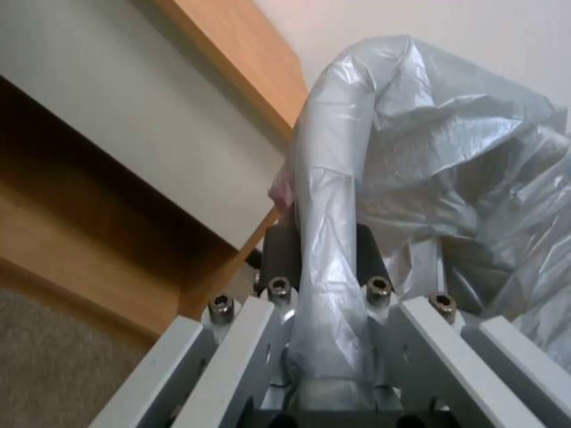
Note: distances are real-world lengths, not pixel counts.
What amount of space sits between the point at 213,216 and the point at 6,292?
0.34 meters

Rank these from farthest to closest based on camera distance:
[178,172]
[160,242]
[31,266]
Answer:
1. [160,242]
2. [31,266]
3. [178,172]

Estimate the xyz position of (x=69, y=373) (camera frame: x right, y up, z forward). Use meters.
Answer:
(-0.334, -0.186, 0.441)

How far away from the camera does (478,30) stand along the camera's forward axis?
62.1cm

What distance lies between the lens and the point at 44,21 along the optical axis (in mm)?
264

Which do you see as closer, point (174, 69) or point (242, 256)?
point (174, 69)

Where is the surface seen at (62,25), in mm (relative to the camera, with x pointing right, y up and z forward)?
(-207, 130, 266)

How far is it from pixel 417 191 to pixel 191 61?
0.24 m

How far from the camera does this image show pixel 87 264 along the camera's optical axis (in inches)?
18.81

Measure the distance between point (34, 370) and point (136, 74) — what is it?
0.37 metres

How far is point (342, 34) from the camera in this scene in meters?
0.60

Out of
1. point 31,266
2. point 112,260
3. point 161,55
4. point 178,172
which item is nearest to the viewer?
point 161,55

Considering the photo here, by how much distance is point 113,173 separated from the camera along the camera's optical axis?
606 mm

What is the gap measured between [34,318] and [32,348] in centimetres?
3.5

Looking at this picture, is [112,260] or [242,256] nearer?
[242,256]

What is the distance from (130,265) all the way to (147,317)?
8.3cm

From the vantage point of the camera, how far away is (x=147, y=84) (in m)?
0.30

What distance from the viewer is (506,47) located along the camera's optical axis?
0.64 meters

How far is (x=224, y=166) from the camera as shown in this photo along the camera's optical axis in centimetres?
34.9

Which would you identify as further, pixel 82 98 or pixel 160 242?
pixel 160 242

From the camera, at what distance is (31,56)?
27.7 centimetres

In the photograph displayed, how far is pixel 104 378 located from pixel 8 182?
27.7 cm

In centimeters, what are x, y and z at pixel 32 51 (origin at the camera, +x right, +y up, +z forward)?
(-24.3, 11.5, 27.5)
